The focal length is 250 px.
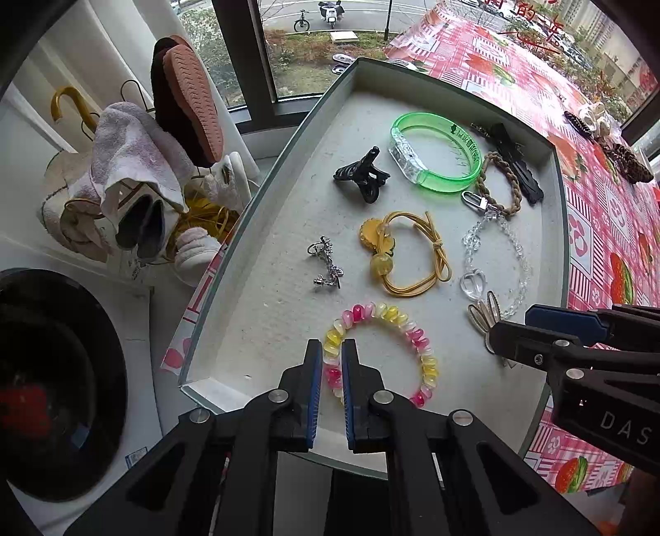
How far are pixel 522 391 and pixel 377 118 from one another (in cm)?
24.8

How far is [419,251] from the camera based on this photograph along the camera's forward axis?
15.5cm

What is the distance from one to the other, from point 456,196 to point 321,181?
9.9 cm

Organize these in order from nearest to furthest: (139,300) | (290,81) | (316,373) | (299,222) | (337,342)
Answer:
1. (316,373)
2. (337,342)
3. (299,222)
4. (139,300)
5. (290,81)

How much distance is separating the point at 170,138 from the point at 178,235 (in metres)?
0.347

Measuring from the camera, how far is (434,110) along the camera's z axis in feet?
0.605

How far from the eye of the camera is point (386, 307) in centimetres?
14.4

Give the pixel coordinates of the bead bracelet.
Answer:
[383, 351]

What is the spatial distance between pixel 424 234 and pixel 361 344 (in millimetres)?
81

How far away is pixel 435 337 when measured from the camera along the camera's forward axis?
0.475ft

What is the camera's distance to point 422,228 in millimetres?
155

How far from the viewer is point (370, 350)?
0.143 meters

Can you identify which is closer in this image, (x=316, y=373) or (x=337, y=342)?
(x=316, y=373)

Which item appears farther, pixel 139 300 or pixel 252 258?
pixel 139 300

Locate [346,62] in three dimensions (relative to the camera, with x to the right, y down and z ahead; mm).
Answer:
(18, -277, 232)

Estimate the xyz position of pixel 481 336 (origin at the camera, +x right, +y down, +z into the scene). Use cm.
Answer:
(9.8, 3.6, 14.5)

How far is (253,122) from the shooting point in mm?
648

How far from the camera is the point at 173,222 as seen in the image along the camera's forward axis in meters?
0.554
